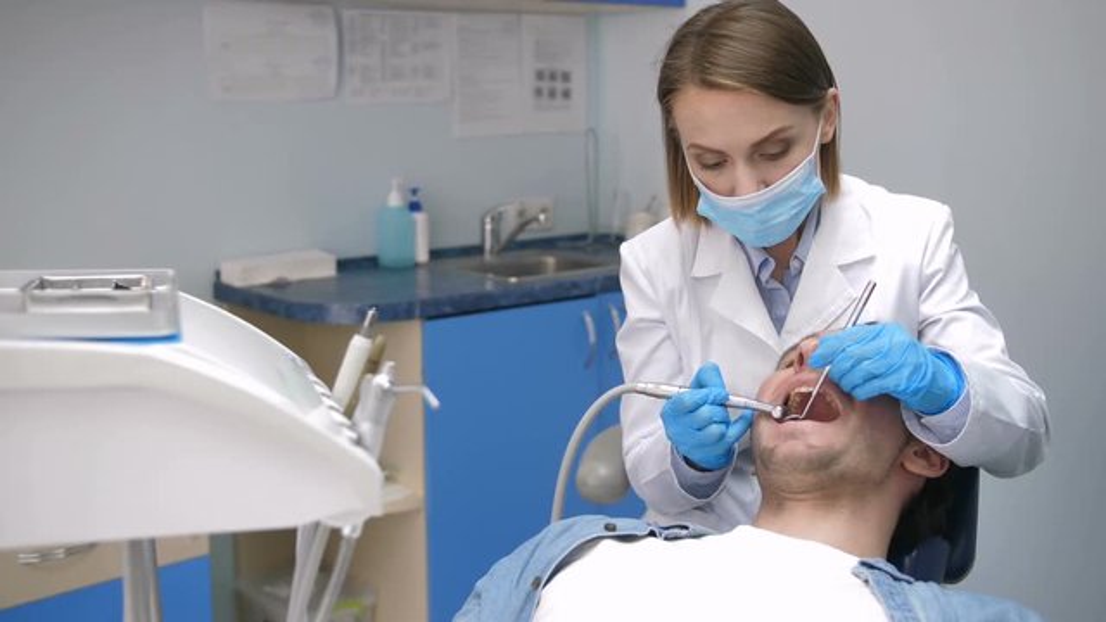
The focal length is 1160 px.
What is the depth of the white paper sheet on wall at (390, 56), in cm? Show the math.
Edges: (341, 56), (451, 56)
True size ~ 27.1 cm
Size in pixels = 451 - 341 = 110 px
Distance = focal length * true size / size in pixels = 1160 * 27.1 / 110 = 285.8 cm
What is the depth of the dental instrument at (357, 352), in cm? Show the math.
Edges: (374, 307), (338, 405)
True size ~ 8.3 cm
Size in pixels = sqrt((374 - 338)**2 + (405 - 307)**2) = 104 px
Distance = focal length * true size / size in pixels = 1160 * 8.3 / 104 = 92.6 cm
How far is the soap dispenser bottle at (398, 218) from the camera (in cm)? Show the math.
Edges: (395, 178), (395, 268)
True size ~ 22.2 cm
Size in pixels = 268 - 178 = 90 px
Distance = focal length * true size / size in pixels = 1160 * 22.2 / 90 = 286.1 cm
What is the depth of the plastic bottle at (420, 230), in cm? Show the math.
Edges: (415, 186), (424, 263)
True size ~ 19.4 cm
Size in pixels = sqrt((424 - 415)**2 + (263 - 186)**2) = 78 px
Distance = focal length * true size / size in pixels = 1160 * 19.4 / 78 = 288.5 cm
